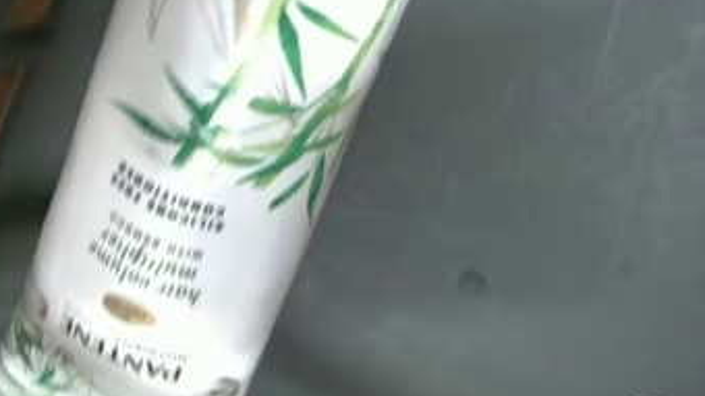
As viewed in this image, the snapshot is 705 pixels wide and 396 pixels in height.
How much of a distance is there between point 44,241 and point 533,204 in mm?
114

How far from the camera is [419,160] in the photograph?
0.533 ft

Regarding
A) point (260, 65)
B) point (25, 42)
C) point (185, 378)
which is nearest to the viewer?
point (260, 65)

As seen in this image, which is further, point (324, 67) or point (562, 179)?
point (562, 179)

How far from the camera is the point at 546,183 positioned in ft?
0.530

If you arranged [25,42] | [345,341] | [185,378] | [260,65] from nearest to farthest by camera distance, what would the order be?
[260,65], [25,42], [185,378], [345,341]

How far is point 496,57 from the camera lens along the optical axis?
15.2 cm

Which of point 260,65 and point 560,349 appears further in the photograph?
point 560,349

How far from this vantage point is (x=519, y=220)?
16.5cm

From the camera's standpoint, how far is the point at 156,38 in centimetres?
11.4

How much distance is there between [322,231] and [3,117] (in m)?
0.082

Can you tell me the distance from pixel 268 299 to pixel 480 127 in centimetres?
6.3

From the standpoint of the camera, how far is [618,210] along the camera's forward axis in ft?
0.531

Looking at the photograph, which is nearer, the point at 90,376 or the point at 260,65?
the point at 260,65

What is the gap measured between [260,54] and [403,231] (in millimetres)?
70

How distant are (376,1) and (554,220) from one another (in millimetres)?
76

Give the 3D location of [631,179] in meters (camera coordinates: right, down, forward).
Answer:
(0.062, -0.004, 0.159)

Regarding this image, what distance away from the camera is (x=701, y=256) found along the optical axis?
16.4 centimetres

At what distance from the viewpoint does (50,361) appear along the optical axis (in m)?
0.166

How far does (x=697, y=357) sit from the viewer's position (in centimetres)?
17.3

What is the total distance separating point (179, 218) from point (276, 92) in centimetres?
3.4

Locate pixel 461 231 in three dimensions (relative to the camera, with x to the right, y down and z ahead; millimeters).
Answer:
(26, 8, 168)

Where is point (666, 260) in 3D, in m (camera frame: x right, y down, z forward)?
(0.073, 0.015, 0.165)
